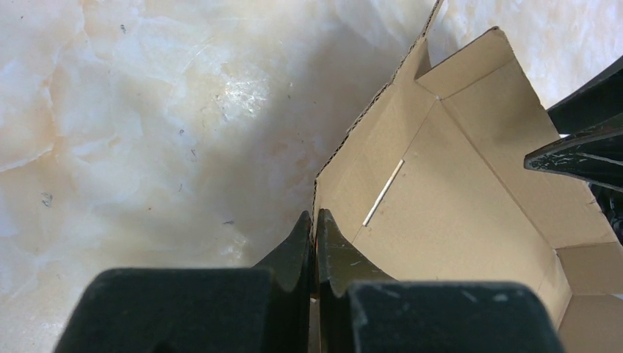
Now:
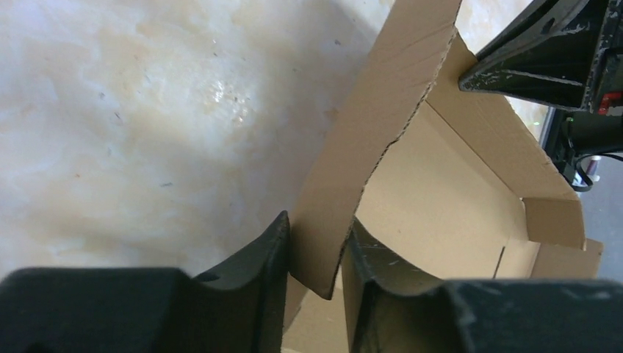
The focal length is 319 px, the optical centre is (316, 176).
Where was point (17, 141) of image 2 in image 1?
[102, 172]
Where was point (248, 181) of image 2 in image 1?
hidden
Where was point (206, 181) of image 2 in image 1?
[265, 221]
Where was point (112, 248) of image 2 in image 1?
hidden
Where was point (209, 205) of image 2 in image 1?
[264, 245]
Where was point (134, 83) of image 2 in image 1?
[212, 121]
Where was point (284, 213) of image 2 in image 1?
on the gripper
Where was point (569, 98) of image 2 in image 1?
moved
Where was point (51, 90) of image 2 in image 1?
[138, 124]
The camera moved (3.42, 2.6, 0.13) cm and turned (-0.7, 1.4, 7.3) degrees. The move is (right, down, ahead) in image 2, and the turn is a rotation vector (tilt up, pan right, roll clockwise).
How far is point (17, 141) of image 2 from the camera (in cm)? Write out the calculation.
Match in image 1: (102, 172)
Lens distortion: small
Without the rotation = (102, 172) rotated by (0.7, -1.4, -7.3) degrees = (92, 196)
Parallax in x = 92 - 17 = 75 px
Pixels from centre = 92 - 316 = -224 px
Depth = (focal length · move right - pixels from centre · move ahead) / parallax = (319 · 3.42 - (-224) · 0.13) / 75 = (1090.98 - (-29.12)) / 75 = 1120.1 / 75 = 14.9 cm
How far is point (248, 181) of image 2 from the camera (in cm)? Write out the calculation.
Match in image 1: hidden, so can't triangulate
Depth ≈ 20.5 cm
